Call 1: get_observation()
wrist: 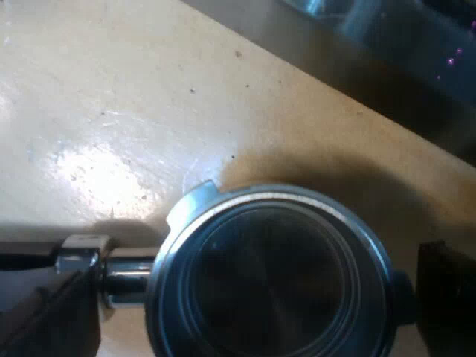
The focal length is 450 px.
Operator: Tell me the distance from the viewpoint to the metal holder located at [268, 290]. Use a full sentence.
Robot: In this image, the depth of the metal holder located at [268, 290] is roughly 117 millimeters.
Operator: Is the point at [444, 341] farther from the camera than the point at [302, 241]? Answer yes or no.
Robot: No
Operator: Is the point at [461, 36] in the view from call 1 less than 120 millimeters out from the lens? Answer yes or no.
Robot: Yes
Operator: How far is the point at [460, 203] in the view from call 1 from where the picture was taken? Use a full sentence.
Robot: The distance from the camera to the point at [460, 203] in the view from call 1 comes out to 139 millimeters.
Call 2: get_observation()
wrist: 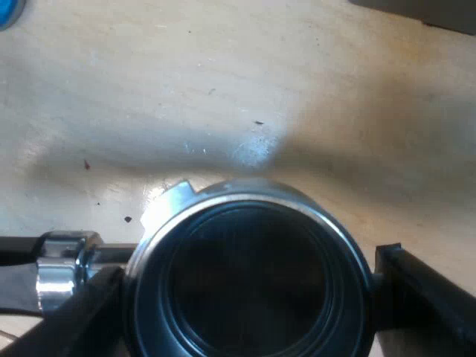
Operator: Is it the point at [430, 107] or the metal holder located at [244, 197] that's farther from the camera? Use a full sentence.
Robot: Seen from the camera, of the point at [430, 107] and the metal holder located at [244, 197] the further one is the point at [430, 107].
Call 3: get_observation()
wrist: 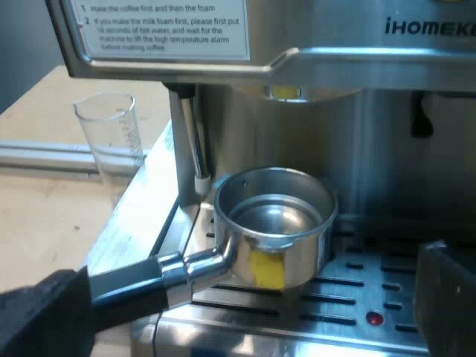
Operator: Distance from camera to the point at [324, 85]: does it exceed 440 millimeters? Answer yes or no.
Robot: No
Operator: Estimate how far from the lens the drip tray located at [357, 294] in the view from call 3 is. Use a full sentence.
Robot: Along the camera's viewing axis, the drip tray located at [357, 294] in the view from call 3 is 311 millimeters out.
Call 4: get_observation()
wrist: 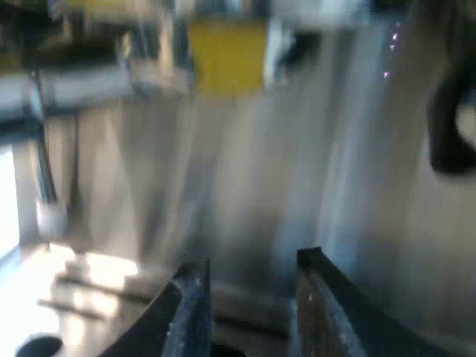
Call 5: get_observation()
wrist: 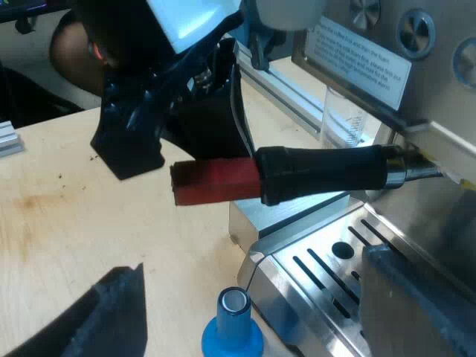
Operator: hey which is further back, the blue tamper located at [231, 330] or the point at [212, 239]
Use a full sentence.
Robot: Out of the blue tamper located at [231, 330] and the point at [212, 239], the one further from the camera is the point at [212, 239].
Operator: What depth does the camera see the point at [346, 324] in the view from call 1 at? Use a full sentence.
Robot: The point at [346, 324] in the view from call 1 sits 120 millimeters from the camera.
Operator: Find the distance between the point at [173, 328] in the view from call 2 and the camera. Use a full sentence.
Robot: The z-distance from the camera to the point at [173, 328] in the view from call 2 is 116 millimeters.
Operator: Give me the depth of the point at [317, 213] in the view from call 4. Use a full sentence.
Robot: The point at [317, 213] in the view from call 4 sits 199 millimeters from the camera.
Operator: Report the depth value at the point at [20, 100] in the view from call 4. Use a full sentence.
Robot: Along the camera's viewing axis, the point at [20, 100] in the view from call 4 is 190 millimeters out.
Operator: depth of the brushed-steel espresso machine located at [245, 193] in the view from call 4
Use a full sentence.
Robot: The distance from the camera to the brushed-steel espresso machine located at [245, 193] in the view from call 4 is 201 millimeters.
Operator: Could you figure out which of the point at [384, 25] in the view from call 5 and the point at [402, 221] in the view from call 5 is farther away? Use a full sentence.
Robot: Of the point at [384, 25] in the view from call 5 and the point at [402, 221] in the view from call 5, the one with the larger depth is the point at [402, 221] in the view from call 5.
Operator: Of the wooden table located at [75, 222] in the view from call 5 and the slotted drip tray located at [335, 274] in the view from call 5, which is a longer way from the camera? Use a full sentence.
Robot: Of the wooden table located at [75, 222] in the view from call 5 and the slotted drip tray located at [335, 274] in the view from call 5, the one farther from the camera is the wooden table.
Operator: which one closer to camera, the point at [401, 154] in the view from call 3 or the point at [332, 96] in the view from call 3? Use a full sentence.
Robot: Weighing the point at [401, 154] in the view from call 3 against the point at [332, 96] in the view from call 3 for camera distance, the nearer is the point at [332, 96] in the view from call 3.
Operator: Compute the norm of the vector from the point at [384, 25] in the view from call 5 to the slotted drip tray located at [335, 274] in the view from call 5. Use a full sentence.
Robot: The distance separating the point at [384, 25] in the view from call 5 and the slotted drip tray located at [335, 274] in the view from call 5 is roughly 217 millimeters.
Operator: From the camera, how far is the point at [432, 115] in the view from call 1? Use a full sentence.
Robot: The image puts the point at [432, 115] in the view from call 1 at a depth of 102 millimeters.
